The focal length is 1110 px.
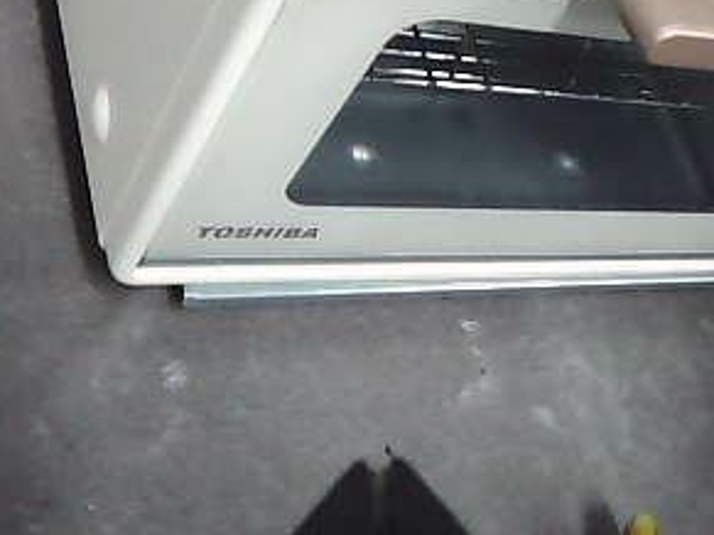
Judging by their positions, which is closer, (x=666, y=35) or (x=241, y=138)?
(x=666, y=35)

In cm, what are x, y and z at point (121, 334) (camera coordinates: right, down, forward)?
(-7.9, 2.3, 37.7)

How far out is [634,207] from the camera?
0.42 m

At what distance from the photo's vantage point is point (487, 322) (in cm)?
44.8

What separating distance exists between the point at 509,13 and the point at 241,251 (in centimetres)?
12.8

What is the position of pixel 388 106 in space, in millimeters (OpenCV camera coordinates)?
(13, -66, 451)

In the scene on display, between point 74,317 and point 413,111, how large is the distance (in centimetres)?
16.3

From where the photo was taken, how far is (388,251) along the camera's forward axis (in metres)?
0.39

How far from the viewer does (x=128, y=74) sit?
325 mm

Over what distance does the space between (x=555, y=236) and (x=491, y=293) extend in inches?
2.04

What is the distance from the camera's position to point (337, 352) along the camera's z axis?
411 mm

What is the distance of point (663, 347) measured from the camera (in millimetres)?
484

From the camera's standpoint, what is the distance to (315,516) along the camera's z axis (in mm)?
107

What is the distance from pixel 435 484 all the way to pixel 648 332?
0.14 metres

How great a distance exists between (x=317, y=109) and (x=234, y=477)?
13.5 cm

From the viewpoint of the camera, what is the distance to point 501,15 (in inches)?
10.93

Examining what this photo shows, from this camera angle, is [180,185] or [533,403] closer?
[180,185]

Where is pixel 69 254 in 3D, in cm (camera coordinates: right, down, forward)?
(-9.8, -0.5, 38.5)

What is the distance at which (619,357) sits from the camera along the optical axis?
0.47 m

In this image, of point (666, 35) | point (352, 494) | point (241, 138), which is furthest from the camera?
point (241, 138)

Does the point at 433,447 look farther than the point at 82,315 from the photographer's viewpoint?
Yes

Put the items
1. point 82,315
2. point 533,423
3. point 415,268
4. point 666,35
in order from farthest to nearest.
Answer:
point 533,423, point 415,268, point 82,315, point 666,35

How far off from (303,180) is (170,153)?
0.05m
